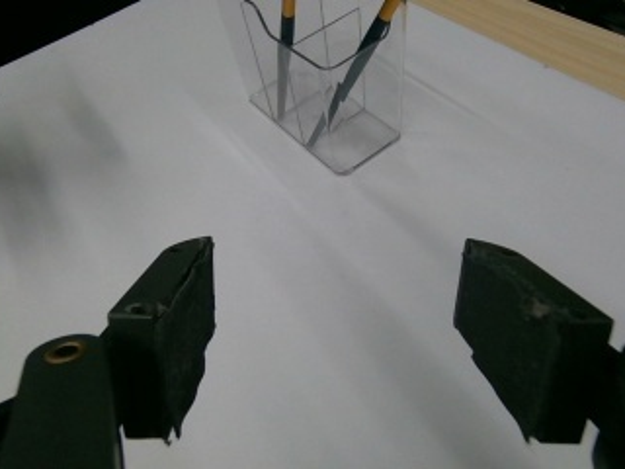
What is the depth value of the point at [79, 430]?
A) 5.0 cm
B) 3.1 cm
Answer: A)
Of the two, the point at [118, 192] and the point at [450, 327], which one is farther back?
A) the point at [450, 327]
B) the point at [118, 192]
Answer: B)
Estimate the camera's range to the point at [83, 108].
A) 154.1 cm
B) 77.8 cm
C) 39.3 cm
Answer: C)
Give the range difference of the point at [372, 137] relative to the point at [526, 327].
A) 21.4 cm
B) 14.2 cm
Answer: A)
